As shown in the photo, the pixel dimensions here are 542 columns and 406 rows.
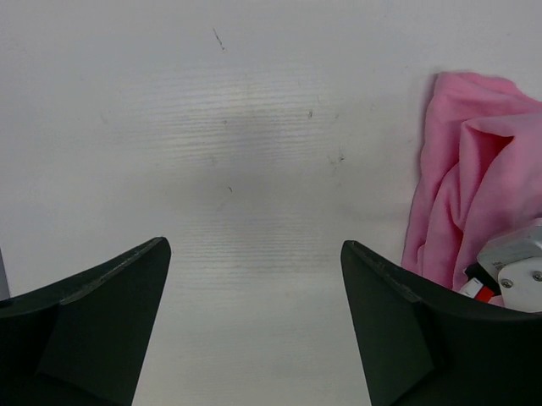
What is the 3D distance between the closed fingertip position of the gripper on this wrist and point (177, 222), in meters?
0.15

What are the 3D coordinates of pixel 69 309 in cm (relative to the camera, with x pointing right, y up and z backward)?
(-4.6, -2.4, -7.6)

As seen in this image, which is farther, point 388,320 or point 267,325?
point 267,325

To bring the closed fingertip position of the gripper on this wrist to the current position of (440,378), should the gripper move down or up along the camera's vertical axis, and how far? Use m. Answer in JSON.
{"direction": "down", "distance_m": 0.019}

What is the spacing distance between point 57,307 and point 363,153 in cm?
24.5

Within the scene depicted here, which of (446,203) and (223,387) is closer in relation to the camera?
(446,203)

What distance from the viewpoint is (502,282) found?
0.19 m

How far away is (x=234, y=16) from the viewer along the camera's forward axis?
246 mm

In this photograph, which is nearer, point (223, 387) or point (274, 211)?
point (274, 211)

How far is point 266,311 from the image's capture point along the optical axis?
0.30 m

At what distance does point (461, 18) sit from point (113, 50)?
0.27 metres

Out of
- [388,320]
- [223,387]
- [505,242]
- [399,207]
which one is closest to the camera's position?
[388,320]

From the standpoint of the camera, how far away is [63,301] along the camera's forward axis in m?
0.08

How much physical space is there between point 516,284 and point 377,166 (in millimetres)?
129

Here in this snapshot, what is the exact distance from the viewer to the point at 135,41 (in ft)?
0.81

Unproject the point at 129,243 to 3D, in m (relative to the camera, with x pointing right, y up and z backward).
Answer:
(-0.117, -0.030, -0.279)

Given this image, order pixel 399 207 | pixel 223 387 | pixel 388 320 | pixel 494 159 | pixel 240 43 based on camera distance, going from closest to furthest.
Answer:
1. pixel 388 320
2. pixel 494 159
3. pixel 240 43
4. pixel 399 207
5. pixel 223 387

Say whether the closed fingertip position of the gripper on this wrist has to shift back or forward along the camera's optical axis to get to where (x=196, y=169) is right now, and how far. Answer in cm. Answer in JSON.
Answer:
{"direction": "forward", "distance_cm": 11.9}

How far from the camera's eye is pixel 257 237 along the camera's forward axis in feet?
0.93

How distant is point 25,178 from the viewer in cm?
26.4

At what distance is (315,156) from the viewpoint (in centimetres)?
27.2

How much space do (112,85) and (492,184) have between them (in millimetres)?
283

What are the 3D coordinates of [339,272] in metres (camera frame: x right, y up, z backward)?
(0.064, -0.058, -0.294)

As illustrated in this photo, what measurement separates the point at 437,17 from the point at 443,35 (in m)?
0.01

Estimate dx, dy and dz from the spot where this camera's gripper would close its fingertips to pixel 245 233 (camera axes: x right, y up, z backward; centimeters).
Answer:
(-1.3, -0.5, -13.3)

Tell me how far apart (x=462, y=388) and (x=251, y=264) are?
23.0cm

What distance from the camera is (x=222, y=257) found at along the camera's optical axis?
0.29 metres
